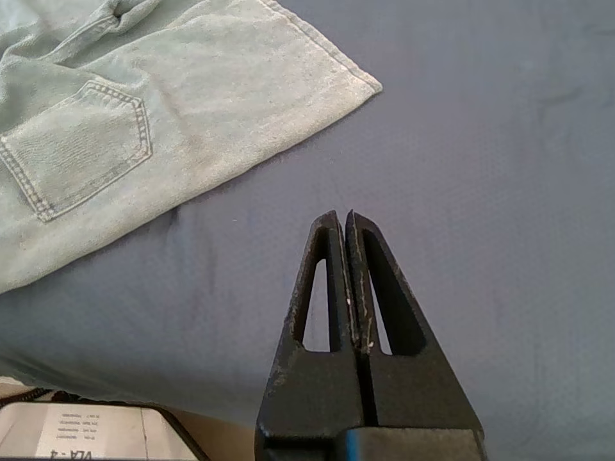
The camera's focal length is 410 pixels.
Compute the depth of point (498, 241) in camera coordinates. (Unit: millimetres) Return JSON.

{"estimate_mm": 359}

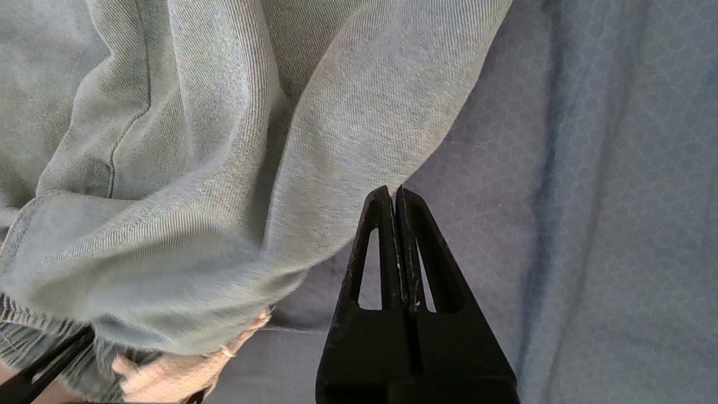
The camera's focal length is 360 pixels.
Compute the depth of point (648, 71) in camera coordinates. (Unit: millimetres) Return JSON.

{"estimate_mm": 155}

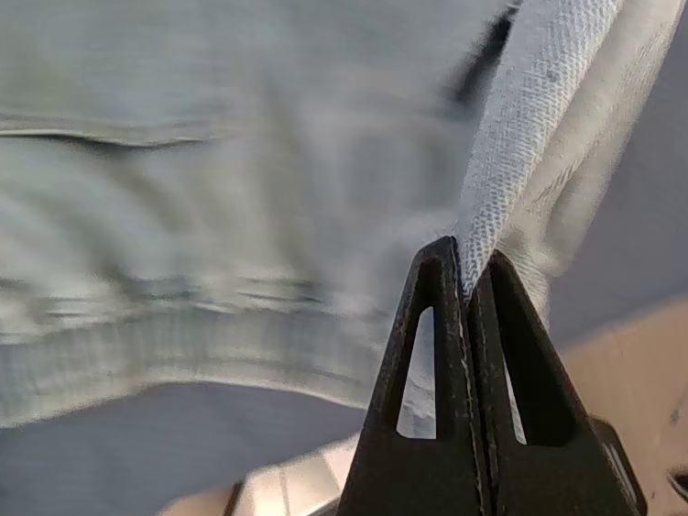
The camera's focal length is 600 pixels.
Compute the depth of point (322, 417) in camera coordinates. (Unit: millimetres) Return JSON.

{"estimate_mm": 327}

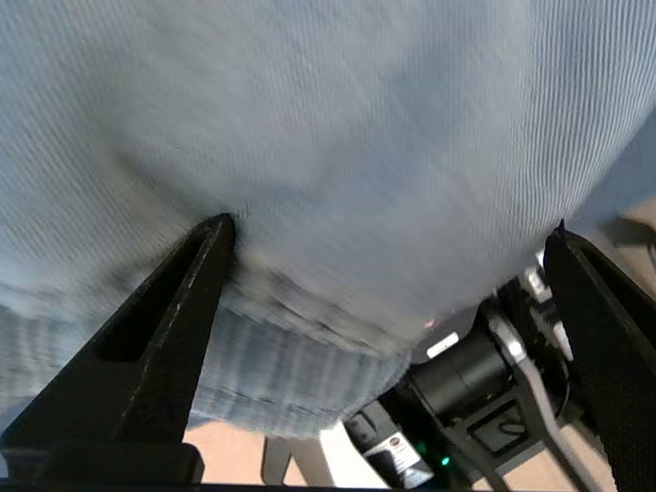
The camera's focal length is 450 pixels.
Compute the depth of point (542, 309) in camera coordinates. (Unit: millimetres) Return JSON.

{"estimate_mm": 602}

